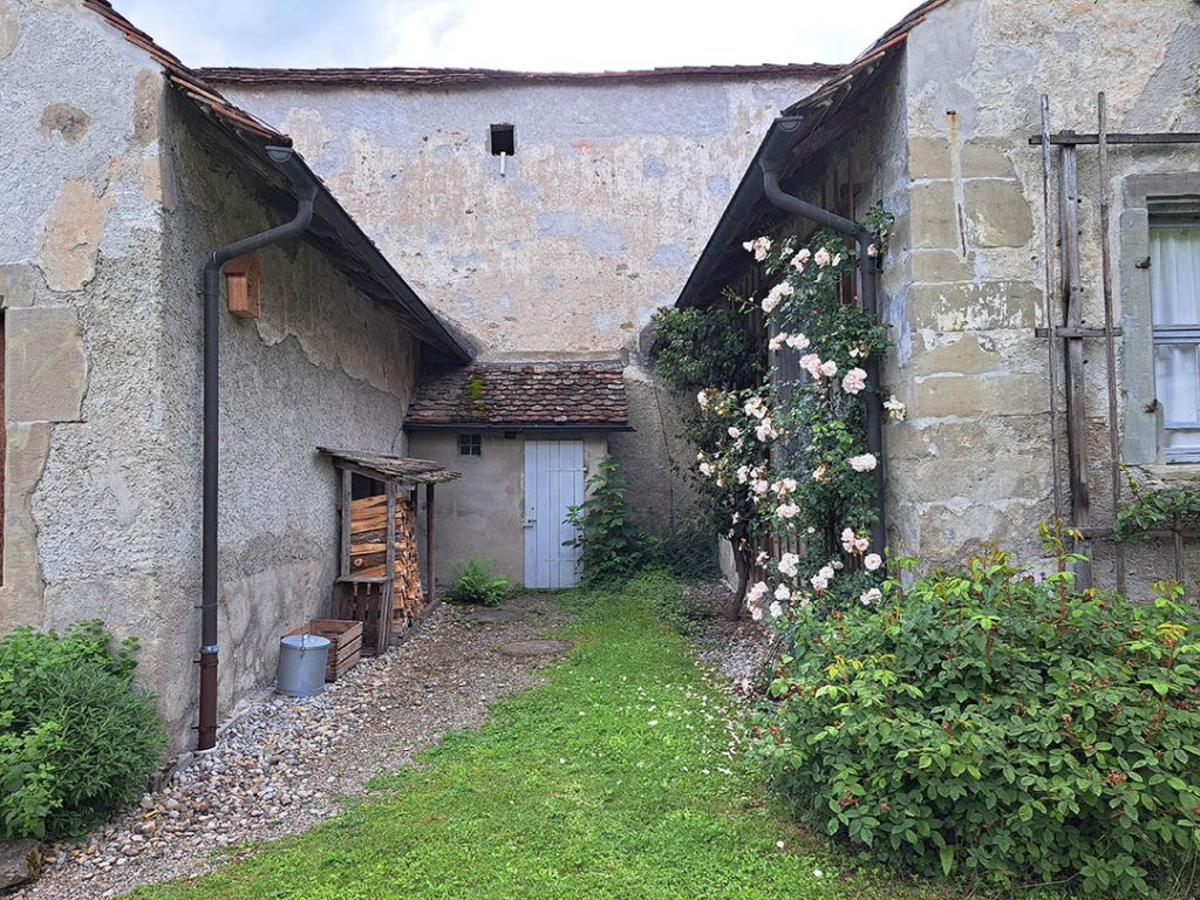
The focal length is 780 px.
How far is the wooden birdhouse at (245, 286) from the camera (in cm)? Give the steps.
Opposite edges: (246, 254), (246, 319)
Actual size ≈ 39.5 cm
Apparent size = 319 − 254 = 65 px
Distance = focal length × actual size ÷ apparent size = 780 × 39.5 ÷ 65 = 474.0 cm
